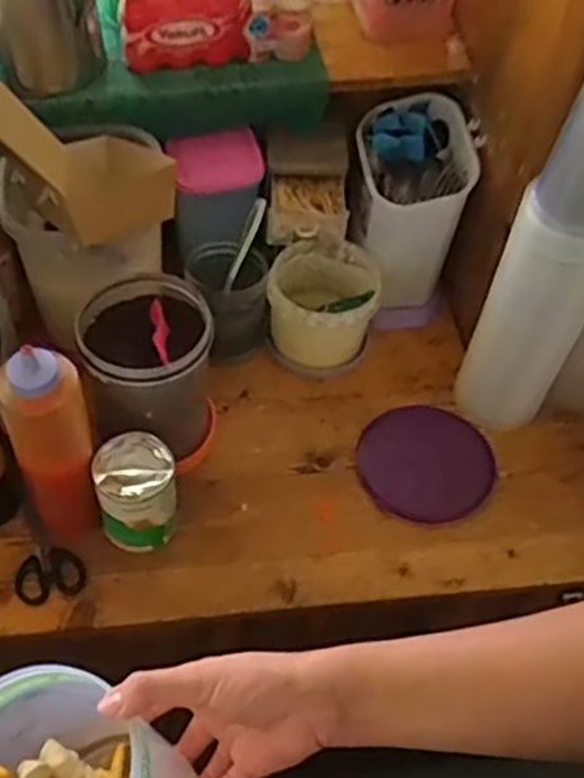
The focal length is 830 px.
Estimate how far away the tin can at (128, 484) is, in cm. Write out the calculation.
Endpoints: (135, 430), (135, 552)
Real span ≈ 11.5 cm
Apparent span = 552 - 430 = 122 px
Distance = focal length · real span / apparent span = 830 · 11.5 / 122 = 78.2 cm
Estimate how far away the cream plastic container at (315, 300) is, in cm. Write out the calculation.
Endpoints: (320, 238), (320, 372)
Real span ≈ 14.6 cm
Apparent span = 372 - 238 = 134 px
Distance = focal length · real span / apparent span = 830 · 14.6 / 134 = 90.4 cm
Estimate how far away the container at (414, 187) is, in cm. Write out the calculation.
Endpoints: (420, 93), (410, 308)
Real span ≈ 23.4 cm
Apparent span = √((420 - 410)² + (308 - 93)²) = 215 px
Distance = focal length · real span / apparent span = 830 · 23.4 / 215 = 90.3 cm
